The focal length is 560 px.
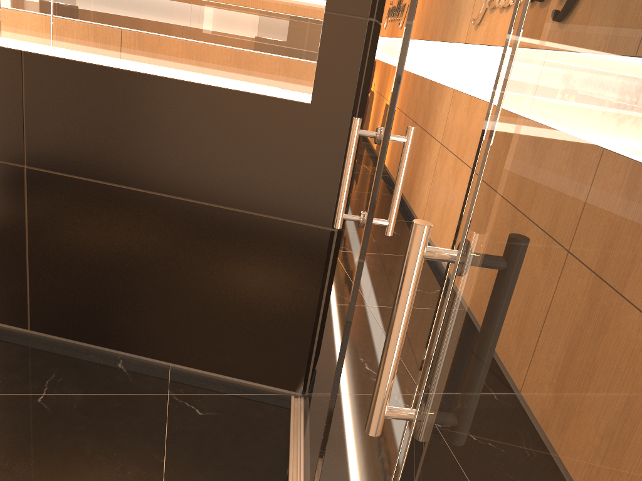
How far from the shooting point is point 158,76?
2.36 m

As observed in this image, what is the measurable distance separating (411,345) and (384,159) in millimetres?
2251

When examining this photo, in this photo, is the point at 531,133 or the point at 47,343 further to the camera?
the point at 47,343

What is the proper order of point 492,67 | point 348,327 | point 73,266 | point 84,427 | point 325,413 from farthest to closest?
point 492,67 > point 73,266 > point 84,427 > point 325,413 > point 348,327

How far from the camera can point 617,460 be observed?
1.05 ft

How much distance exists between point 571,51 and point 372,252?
14.8 feet

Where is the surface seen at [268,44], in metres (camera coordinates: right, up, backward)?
(-0.21, 0.79, -2.25)

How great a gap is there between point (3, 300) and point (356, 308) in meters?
2.13

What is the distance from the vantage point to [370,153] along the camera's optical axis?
63.3 inches

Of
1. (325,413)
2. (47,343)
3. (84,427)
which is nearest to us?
(325,413)

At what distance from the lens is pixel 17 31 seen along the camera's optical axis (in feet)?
7.85

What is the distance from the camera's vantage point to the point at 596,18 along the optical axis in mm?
411

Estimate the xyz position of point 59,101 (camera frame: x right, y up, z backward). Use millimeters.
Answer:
(-1159, 618, -2463)

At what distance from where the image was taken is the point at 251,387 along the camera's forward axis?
9.30 ft

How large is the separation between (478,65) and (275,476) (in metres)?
3.63

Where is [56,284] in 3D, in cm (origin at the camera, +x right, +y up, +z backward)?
(-132, -22, -278)

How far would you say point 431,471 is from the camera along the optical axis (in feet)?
2.07

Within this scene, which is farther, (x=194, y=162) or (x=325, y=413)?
(x=194, y=162)

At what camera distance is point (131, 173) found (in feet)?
8.27

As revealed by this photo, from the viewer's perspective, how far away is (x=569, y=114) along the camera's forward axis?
431mm

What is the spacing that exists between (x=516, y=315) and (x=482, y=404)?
10 centimetres

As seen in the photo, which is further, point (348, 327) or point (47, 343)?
point (47, 343)

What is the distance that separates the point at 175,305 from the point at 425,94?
4.46 meters
